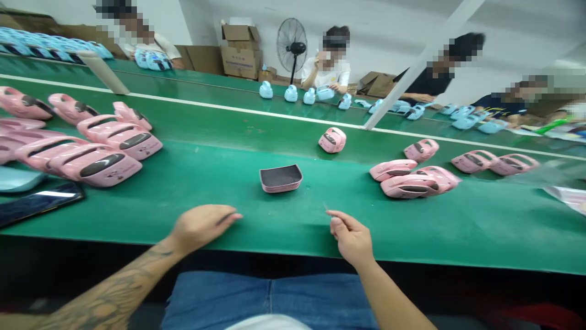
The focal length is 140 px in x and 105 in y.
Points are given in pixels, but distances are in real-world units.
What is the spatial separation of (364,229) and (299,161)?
0.330 meters

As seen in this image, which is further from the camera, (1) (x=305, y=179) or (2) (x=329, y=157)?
(2) (x=329, y=157)

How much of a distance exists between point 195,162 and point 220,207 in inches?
9.89

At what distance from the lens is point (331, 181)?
0.483 metres

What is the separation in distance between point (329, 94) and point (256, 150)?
2.606ft

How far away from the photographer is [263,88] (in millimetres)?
916

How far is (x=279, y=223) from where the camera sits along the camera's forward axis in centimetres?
35.1

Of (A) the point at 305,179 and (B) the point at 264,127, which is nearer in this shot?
(A) the point at 305,179

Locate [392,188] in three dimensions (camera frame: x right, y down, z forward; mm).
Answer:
(307, 95, 444)

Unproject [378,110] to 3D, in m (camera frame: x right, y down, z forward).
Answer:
(0.437, -0.370, 0.729)

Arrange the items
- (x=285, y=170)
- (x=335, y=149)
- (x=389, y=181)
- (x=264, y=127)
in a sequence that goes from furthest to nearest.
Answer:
(x=264, y=127) > (x=335, y=149) > (x=389, y=181) > (x=285, y=170)

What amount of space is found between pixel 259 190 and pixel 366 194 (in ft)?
1.108

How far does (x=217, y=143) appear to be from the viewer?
1.754 ft

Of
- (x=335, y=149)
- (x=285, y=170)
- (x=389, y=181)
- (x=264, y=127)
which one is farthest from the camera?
(x=264, y=127)

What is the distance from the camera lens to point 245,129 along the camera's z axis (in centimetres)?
65.8

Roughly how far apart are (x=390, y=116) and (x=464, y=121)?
0.557m

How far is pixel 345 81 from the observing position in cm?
113.5

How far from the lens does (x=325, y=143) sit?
0.590 meters

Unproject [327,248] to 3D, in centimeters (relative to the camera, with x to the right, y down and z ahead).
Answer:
(8.2, 26.0, 34.0)

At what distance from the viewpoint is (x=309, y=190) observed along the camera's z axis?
1.459 feet

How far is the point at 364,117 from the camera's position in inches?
43.00

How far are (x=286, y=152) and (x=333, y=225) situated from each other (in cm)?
36.7

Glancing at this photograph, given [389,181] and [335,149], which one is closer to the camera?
[389,181]
